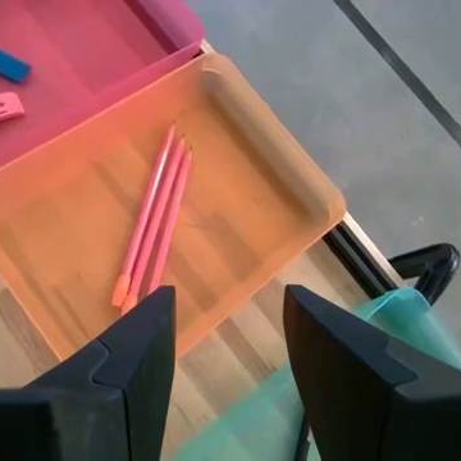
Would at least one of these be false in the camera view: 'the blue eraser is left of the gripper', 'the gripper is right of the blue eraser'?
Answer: no
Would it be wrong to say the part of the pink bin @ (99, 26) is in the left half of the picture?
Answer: no
